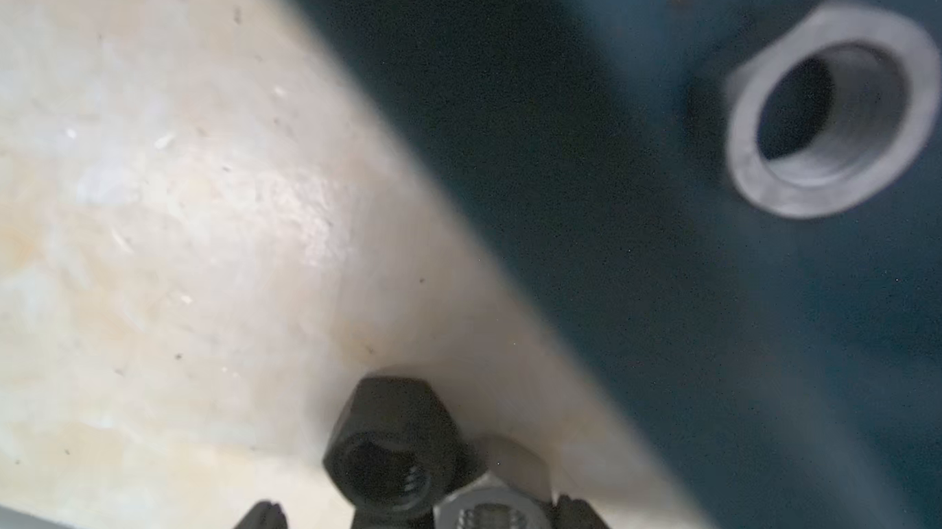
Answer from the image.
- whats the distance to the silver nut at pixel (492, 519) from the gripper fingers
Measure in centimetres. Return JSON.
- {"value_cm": 1.6}
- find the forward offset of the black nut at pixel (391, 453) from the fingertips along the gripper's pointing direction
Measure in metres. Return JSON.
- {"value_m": 0.005}
